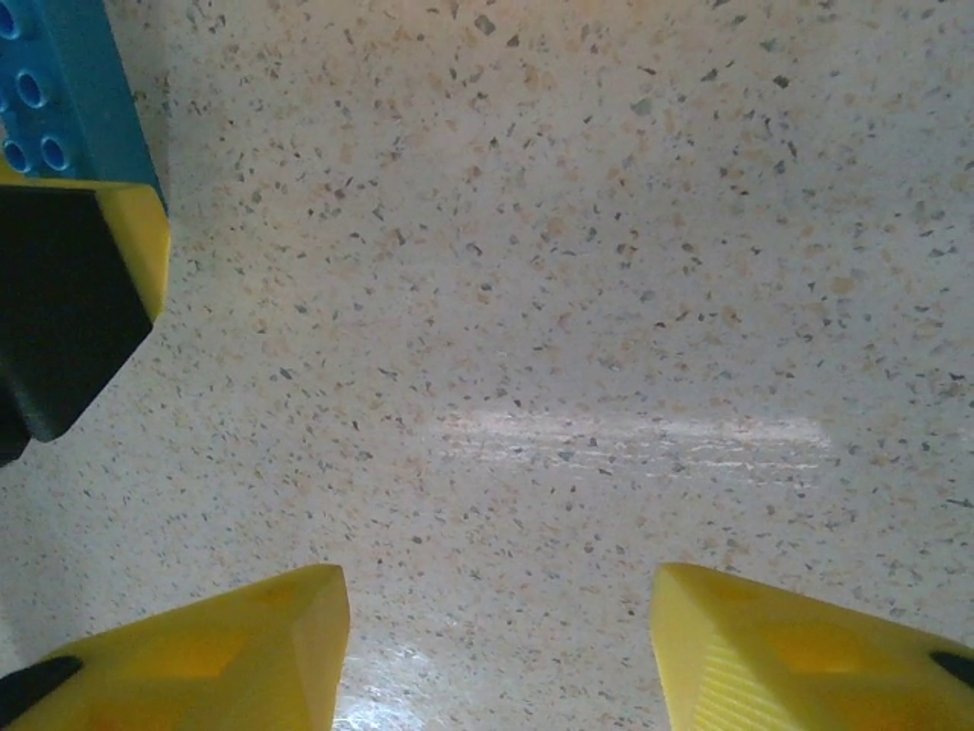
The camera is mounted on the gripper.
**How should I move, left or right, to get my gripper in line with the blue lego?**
Left

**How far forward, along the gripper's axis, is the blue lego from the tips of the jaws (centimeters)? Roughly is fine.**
11 cm

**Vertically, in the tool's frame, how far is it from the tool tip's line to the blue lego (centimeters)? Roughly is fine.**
Up by 6 cm

